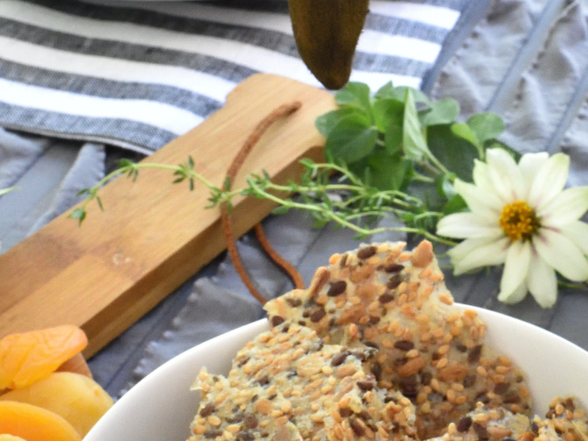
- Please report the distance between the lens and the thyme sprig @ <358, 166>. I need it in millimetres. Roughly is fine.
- About 583 mm
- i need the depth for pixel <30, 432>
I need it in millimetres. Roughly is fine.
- About 454 mm
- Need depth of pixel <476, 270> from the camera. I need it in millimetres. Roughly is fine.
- About 549 mm
